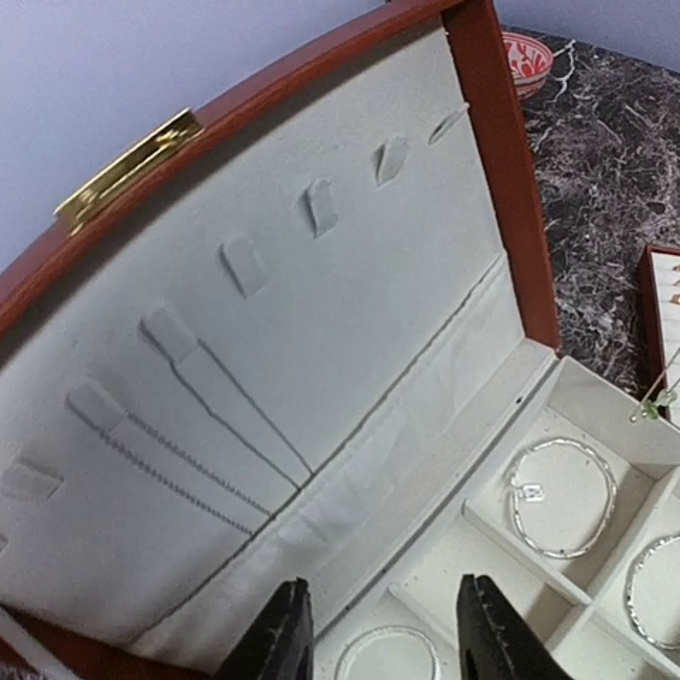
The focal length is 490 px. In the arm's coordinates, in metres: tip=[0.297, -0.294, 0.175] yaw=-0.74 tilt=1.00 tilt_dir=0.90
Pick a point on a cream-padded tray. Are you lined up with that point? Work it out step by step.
Cream-padded tray: at (567, 598)
Where the gripper would land if lowered vertically: (417, 613)
Offset right in the image ~ 0.079 m
Offset up in the image ~ 0.001 m
Image right, in the arm's axes = (cos(yaw), sin(yaw)) = (cos(-0.74), sin(-0.74)) = (0.738, -0.674)
Image up, in the arm's axes = (-sin(yaw), cos(yaw)) = (0.674, 0.738)
Move = offset right * image right + offset up * image up = 0.079 * (0.738, -0.674) + 0.001 * (0.674, 0.738) = (0.059, -0.053) m
Goal = tip + move = (0.297, -0.294) + (0.059, -0.053) = (0.356, -0.347) m
Length of the move = sqrt(0.059**2 + (-0.053)**2) = 0.079 m
Lined up (within 0.02 m)? 0.079 >= 0.02, so no
